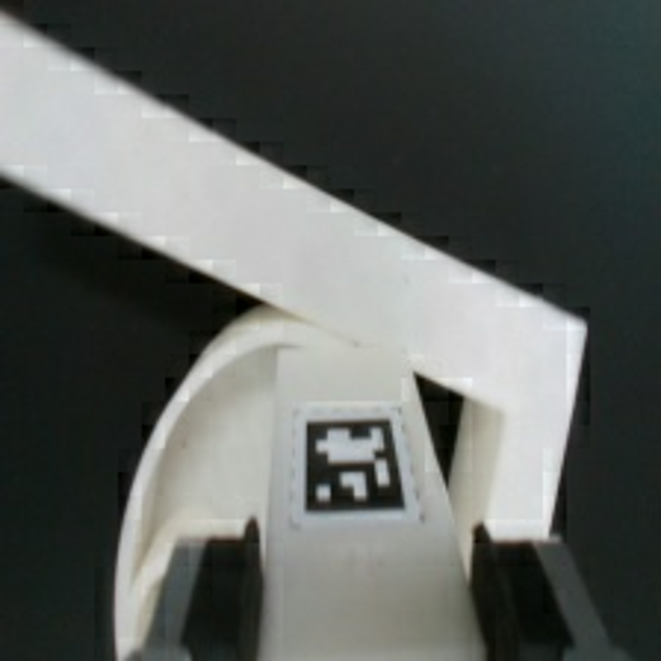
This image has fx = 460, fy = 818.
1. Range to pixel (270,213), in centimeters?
Roughly 12.7 cm.
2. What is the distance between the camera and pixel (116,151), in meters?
Pixel (116,151) sits about 0.122 m away.
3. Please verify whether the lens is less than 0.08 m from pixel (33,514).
nope
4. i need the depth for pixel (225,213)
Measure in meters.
0.126 m or so.
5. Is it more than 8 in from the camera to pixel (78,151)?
nope
